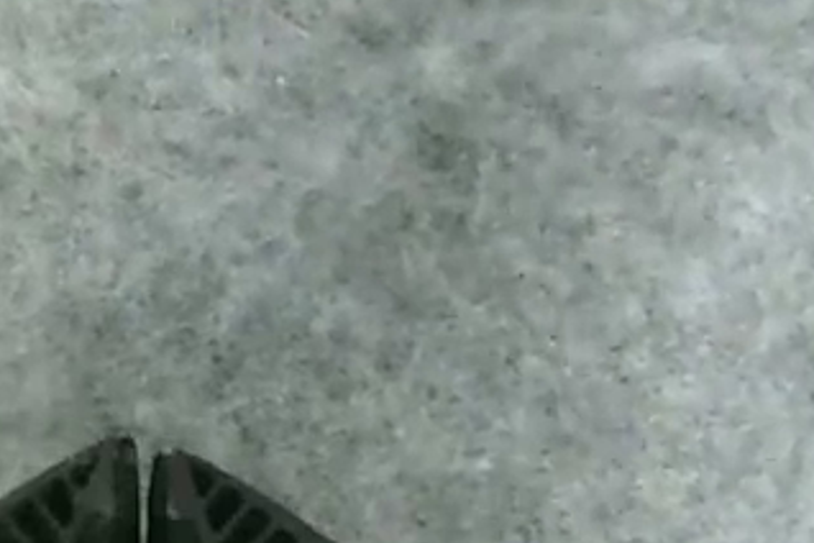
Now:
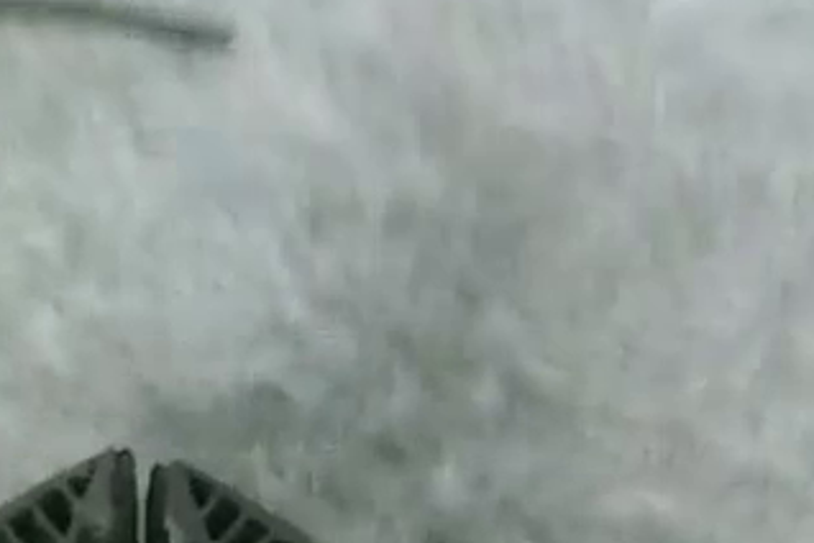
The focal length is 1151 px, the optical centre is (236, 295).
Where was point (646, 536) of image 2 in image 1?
[693, 102]
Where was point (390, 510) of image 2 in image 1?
[376, 106]
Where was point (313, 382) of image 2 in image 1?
out of view
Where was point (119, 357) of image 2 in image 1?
out of view
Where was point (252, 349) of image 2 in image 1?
out of view
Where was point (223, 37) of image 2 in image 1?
out of view
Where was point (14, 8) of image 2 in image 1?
out of view
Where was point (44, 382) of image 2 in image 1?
out of view
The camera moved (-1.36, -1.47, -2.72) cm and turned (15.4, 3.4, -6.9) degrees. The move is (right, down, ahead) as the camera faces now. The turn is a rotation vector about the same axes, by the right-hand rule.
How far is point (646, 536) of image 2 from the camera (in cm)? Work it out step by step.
Match in image 1: (693, 102)
Lens distortion: small
With the camera's turn undone = (693, 102) rotated by (-15.4, -3.4, 6.9) degrees = (615, 465)
Shift in y = 465 - 536 = -71 px
Pixels from centre = 465 - 295 = 170 px
Depth = (focal length × move down - pixels from centre × move ahead) / shift = (1151 × (-1.47) - 170 × (-2.72)) / (-71) = (-1691.97 - (-462.4)) / (-71) = -1229.57 / (-71) = 17.3 cm
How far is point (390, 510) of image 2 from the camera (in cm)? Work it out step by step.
Match in image 1: (376, 106)
Lens distortion: small
With the camera's turn undone = (376, 106) rotated by (-15.4, -3.4, 6.9) degrees = (309, 431)
Shift in x = 309 - 390 = -81 px
Pixels from centre = 309 - 236 = 73 px
Depth = (focal length × move right - pixels from centre × move ahead) / shift = (1151 × (-1.36) - 73 × (-2.72)) / (-81) = (-1565.36 - (-198.56)) / (-81) = -1366.8 / (-81) = 16.9 cm
